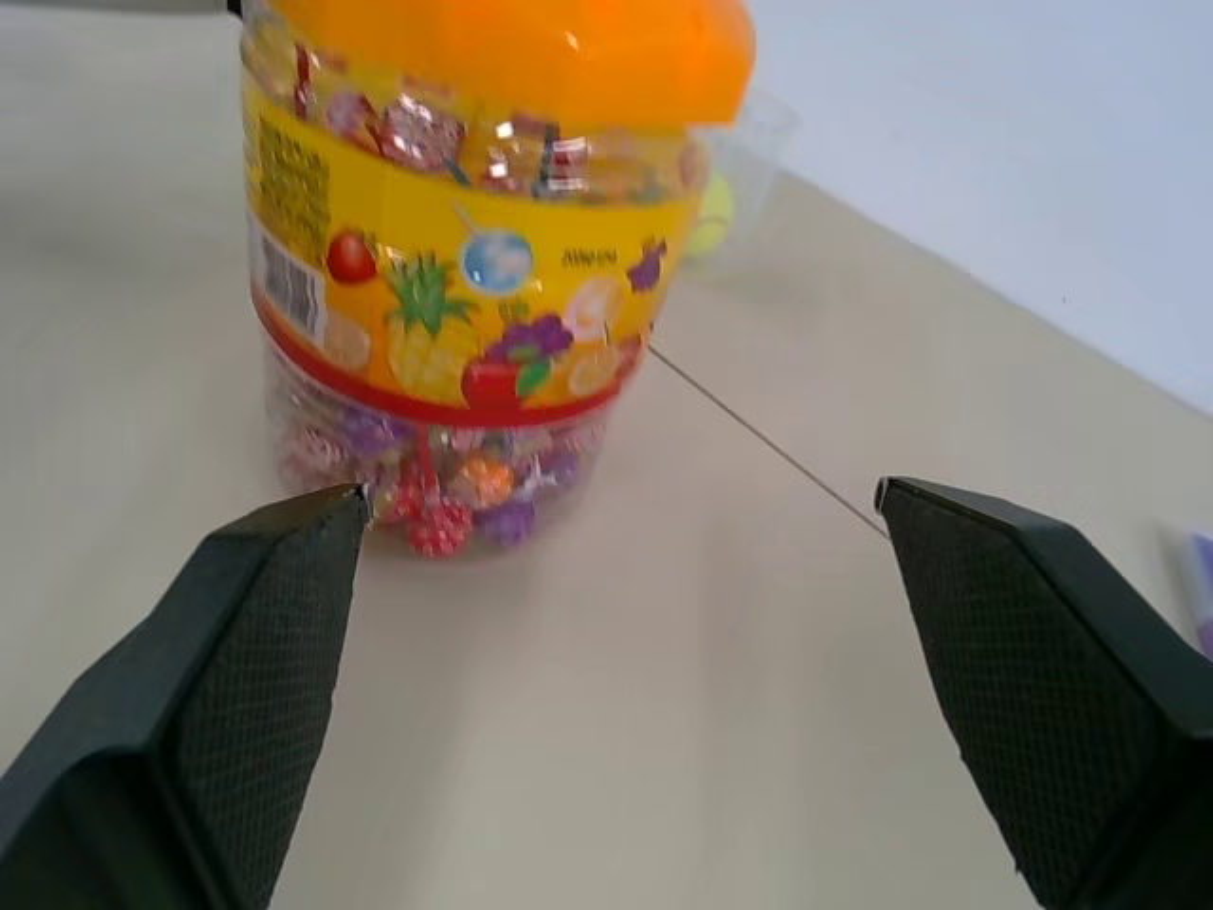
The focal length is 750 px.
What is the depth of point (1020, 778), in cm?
7.0
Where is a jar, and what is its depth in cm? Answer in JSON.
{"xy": [478, 171], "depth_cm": 14.5}
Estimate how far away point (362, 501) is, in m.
0.101
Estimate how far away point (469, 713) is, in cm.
20.3
